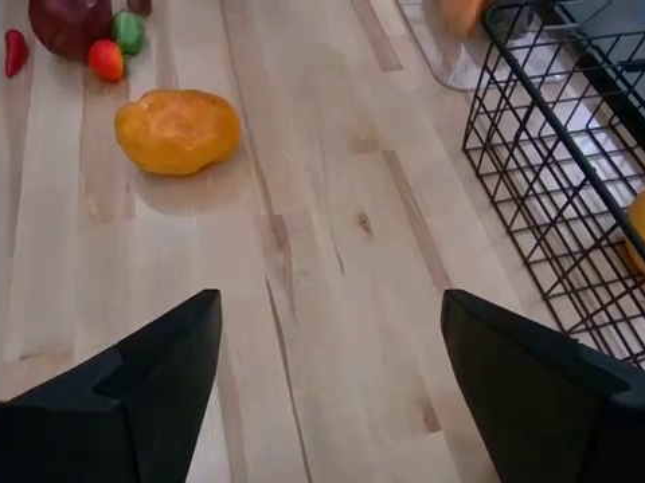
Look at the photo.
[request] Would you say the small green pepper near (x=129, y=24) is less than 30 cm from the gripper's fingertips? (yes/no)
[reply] No
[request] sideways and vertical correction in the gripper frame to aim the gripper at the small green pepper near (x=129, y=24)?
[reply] Left 17.3 cm; up 10.1 cm
